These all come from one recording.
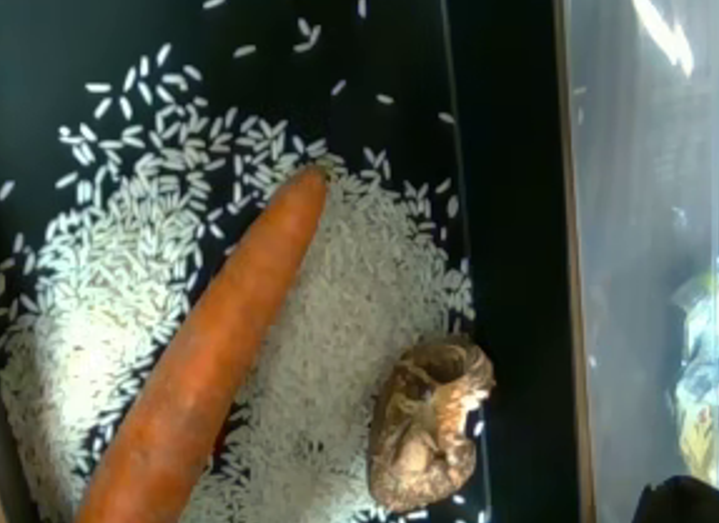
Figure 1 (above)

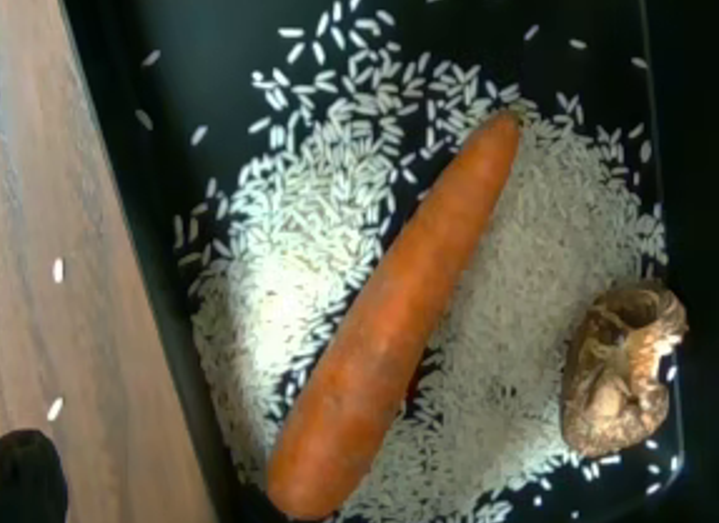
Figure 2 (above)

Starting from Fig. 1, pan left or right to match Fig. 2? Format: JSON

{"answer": "left"}

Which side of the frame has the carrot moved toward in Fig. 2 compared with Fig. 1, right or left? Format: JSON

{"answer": "right"}

